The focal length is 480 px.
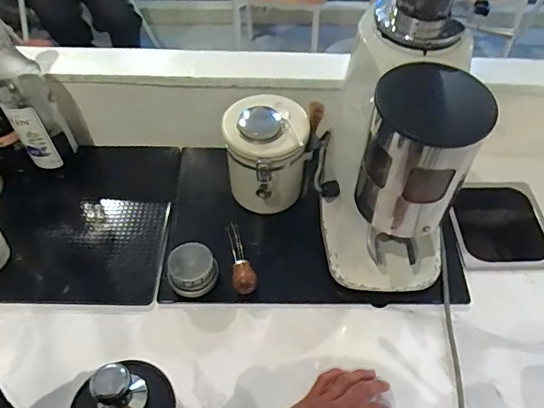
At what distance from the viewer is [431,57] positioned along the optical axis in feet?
1.694

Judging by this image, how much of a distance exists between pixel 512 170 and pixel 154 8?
1558 mm

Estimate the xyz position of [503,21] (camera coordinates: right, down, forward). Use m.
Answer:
(0.977, -0.770, 1.965)

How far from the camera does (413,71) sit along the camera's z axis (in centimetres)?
49.7

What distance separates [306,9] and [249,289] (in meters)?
1.571

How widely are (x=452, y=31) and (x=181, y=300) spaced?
48.3 cm

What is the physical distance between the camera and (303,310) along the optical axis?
0.668m

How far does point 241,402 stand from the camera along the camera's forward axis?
58.8 centimetres

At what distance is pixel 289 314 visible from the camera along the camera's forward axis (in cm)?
66.3

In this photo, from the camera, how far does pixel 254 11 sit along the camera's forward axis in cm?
191.5

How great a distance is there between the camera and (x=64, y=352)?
61.3 cm

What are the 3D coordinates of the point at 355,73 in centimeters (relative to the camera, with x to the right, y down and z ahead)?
(11.6, -18.0, 65.2)

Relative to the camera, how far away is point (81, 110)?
0.742 metres

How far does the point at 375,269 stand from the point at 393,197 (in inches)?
6.17

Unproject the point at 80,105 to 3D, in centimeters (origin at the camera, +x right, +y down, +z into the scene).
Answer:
(-29.1, -14.9, 73.5)

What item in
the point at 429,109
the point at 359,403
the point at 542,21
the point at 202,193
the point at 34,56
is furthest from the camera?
the point at 542,21

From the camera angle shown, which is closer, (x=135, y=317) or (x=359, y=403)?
(x=359, y=403)

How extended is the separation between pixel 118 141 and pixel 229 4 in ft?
4.775

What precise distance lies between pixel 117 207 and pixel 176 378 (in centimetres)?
30.6

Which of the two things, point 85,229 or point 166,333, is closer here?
point 166,333

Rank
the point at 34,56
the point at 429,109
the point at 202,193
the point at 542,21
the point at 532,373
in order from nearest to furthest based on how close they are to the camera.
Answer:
the point at 429,109 < the point at 532,373 < the point at 34,56 < the point at 202,193 < the point at 542,21

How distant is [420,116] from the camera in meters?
0.471

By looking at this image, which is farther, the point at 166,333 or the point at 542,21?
the point at 542,21
